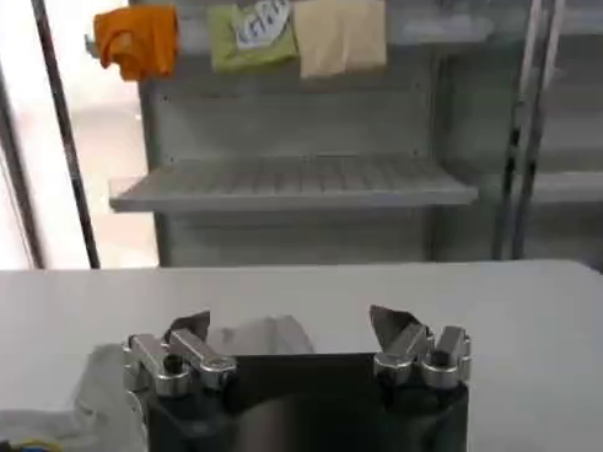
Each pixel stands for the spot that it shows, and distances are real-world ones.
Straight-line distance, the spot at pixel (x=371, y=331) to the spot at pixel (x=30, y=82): 172 cm.
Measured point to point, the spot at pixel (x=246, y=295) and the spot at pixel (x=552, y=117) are 127 cm apart.
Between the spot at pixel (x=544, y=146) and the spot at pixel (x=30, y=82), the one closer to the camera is the spot at pixel (x=544, y=146).
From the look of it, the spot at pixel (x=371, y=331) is 36 cm from the camera.
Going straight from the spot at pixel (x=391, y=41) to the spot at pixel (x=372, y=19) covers 6 cm.
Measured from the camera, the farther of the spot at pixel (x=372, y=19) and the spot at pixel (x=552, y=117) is the spot at pixel (x=552, y=117).
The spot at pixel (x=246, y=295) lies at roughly 42 cm from the camera.
